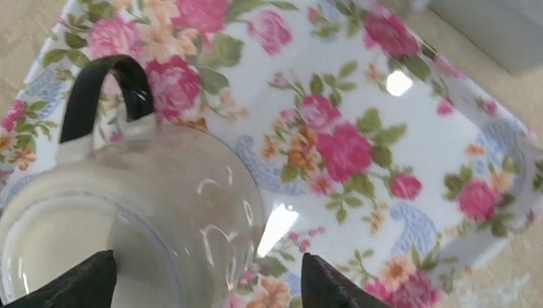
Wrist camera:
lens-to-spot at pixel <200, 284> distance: 139 mm
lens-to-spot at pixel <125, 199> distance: 131 mm
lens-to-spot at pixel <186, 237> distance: 136 mm
